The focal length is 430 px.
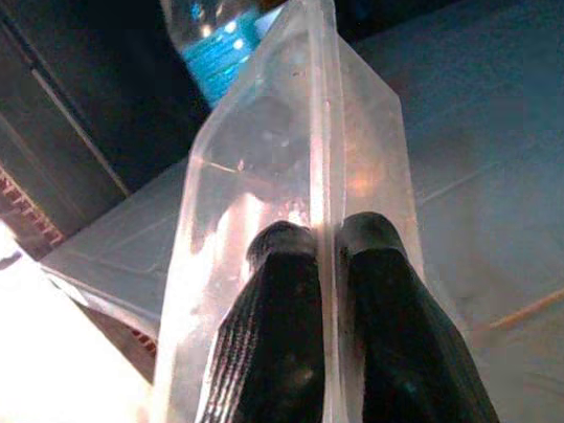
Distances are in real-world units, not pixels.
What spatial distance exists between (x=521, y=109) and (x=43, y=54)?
64.7cm

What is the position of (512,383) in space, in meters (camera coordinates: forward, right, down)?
(0.141, 0.078, 0.058)

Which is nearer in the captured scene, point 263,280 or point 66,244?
point 263,280

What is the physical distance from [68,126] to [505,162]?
0.629m

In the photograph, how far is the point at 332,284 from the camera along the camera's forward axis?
0.087m

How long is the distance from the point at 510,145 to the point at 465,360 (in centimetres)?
24.6

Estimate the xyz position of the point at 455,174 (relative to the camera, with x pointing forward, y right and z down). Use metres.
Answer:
(0.267, 0.111, -0.024)

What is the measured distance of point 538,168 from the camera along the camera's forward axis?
0.760 ft

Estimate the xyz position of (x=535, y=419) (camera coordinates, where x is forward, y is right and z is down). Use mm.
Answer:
(129, 78, 64)

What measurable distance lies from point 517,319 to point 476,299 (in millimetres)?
19

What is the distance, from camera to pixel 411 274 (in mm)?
70

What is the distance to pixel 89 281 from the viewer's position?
448 mm

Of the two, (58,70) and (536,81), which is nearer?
(536,81)

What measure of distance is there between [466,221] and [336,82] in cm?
14.7

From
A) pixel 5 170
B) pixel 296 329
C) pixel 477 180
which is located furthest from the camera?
pixel 5 170

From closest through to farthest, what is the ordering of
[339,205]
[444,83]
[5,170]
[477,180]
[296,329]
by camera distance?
[296,329]
[339,205]
[477,180]
[444,83]
[5,170]

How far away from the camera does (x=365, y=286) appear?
69 mm

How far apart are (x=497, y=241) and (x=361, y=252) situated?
0.153 metres

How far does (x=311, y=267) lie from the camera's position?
73mm

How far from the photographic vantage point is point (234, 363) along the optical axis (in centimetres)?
5.9

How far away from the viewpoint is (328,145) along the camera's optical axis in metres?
0.102

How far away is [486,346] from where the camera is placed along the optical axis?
158mm

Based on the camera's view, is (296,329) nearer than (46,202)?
Yes
